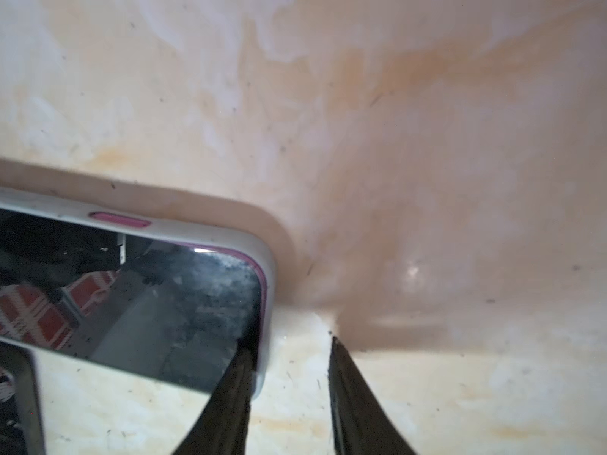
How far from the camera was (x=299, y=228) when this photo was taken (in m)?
0.082

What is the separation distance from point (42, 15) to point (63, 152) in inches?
1.42

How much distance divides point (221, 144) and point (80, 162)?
53 mm

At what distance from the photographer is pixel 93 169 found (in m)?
0.083

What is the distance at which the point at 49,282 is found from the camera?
0.305ft

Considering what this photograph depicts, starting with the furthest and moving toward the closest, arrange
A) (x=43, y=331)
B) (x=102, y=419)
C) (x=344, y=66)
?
(x=102, y=419), (x=43, y=331), (x=344, y=66)

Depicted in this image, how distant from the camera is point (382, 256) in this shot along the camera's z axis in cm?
8.3

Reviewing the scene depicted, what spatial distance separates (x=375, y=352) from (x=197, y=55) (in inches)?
4.28

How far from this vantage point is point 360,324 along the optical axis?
95 millimetres

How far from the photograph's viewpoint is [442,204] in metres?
0.074

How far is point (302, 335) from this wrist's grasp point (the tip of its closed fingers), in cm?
1.2

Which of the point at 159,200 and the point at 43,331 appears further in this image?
the point at 43,331

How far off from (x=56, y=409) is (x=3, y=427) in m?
0.035

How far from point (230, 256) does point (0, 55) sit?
0.090 metres

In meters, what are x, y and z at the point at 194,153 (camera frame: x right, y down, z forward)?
(-0.034, -0.021, 0.076)

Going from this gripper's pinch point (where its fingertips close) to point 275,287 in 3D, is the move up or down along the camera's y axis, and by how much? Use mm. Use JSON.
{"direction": "up", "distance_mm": 28}

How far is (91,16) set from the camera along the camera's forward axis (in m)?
0.064

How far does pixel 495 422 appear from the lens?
4.16 inches

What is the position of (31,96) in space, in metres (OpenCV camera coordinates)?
(-0.086, -0.039, 0.075)

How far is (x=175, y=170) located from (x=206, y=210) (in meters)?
0.015

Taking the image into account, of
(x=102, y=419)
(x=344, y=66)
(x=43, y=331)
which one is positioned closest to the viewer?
(x=344, y=66)

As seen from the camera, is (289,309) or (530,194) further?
(289,309)

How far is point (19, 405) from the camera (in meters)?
0.141

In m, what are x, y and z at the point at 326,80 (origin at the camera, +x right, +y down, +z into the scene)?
(0.006, -0.035, 0.065)

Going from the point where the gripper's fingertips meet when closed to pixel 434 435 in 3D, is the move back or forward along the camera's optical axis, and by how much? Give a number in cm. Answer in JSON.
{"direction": "forward", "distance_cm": 1.8}

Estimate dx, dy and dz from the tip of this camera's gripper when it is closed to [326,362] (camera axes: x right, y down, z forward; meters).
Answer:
(0.015, 0.003, 0.010)

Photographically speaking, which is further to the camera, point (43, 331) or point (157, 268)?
point (43, 331)
